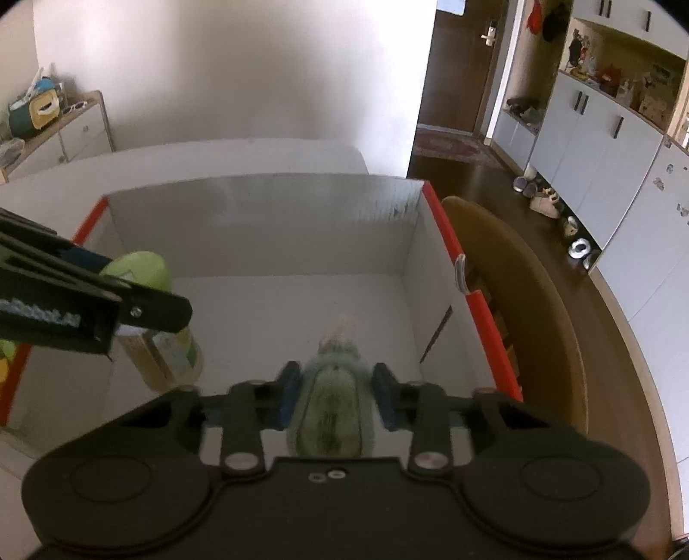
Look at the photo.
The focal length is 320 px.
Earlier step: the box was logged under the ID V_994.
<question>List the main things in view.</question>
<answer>Open box, green-lidded container, robot grippers, wooden chair, white cabinets, shoes, door</answer>
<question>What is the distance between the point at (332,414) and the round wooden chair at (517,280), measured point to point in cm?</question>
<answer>About 28.7 centimeters</answer>
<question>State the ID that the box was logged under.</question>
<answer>V_994</answer>
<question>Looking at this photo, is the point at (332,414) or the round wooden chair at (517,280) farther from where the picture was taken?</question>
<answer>The round wooden chair</answer>
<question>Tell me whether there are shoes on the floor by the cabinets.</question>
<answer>Yes, there are.</answer>
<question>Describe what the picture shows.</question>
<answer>A gripper holds a pale greenish object over an open white box with red edges, while another gripper is beside a green-lidded container, with a chair, white cabinets and a door in the background.</answer>
